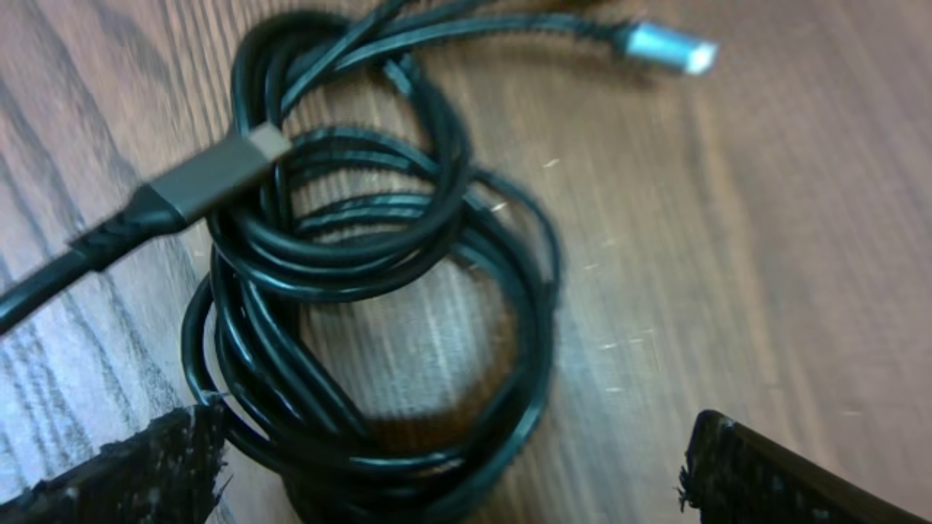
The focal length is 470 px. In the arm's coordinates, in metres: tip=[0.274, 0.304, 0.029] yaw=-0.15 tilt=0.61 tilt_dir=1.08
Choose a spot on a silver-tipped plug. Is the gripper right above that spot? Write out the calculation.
Silver-tipped plug: at (648, 42)
Where the gripper would land: (430, 402)
Offset right in the picture ~ 0.065 m
Offset up in the picture ~ 0.108 m
Picture right, in the arm's axes = (cos(yaw), sin(yaw)) = (cos(-0.15), sin(-0.15)) = (0.989, -0.149)
Picture up, in the arm's axes = (-sin(yaw), cos(yaw)) = (0.149, 0.989)
Move = offset right * picture right + offset up * picture up = 0.065 * (0.989, -0.149) + 0.108 * (0.149, 0.989) = (0.080, 0.097) m
Target = tip + move = (0.274, 0.304) + (0.080, 0.097) = (0.354, 0.401) m
Distance to move = sqrt(0.080**2 + 0.097**2) = 0.126 m
Lined up (within 0.02 m)? 0.126 >= 0.02, so no
